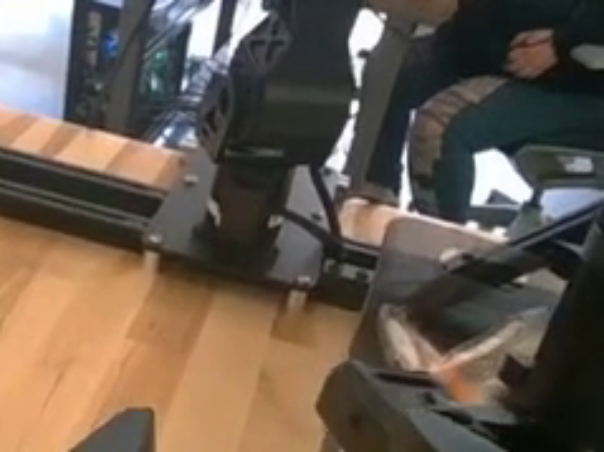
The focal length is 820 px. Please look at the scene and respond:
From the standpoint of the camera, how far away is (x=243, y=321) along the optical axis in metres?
0.553

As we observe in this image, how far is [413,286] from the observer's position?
0.546 m

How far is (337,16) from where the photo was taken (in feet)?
1.639

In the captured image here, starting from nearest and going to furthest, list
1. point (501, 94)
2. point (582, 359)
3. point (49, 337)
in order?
point (582, 359) < point (49, 337) < point (501, 94)

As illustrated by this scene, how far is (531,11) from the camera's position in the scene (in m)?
1.762

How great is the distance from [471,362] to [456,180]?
1.501 m

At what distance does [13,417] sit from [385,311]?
0.781ft

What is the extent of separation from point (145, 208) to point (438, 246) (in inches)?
8.81

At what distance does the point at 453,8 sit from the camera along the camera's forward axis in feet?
5.697

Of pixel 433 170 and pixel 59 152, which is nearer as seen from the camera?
pixel 59 152

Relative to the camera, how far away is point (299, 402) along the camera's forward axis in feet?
1.621

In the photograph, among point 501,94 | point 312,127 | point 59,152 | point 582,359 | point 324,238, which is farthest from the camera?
point 501,94

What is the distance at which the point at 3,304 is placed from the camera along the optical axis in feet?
1.654

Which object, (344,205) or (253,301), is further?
(344,205)

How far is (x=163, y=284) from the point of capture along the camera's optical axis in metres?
0.569

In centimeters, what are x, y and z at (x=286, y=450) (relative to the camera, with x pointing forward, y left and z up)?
(45.3, 0.9, -12.6)

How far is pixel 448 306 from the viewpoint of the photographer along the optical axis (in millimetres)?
554

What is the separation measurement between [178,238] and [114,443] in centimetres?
49.8

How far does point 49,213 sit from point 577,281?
0.428 m

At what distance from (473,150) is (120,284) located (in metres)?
1.461

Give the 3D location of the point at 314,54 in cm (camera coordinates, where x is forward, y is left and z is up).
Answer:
(51.0, -0.6, 10.4)

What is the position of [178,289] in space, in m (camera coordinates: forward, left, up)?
(0.568, 0.088, -0.045)

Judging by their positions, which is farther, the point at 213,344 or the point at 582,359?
the point at 213,344
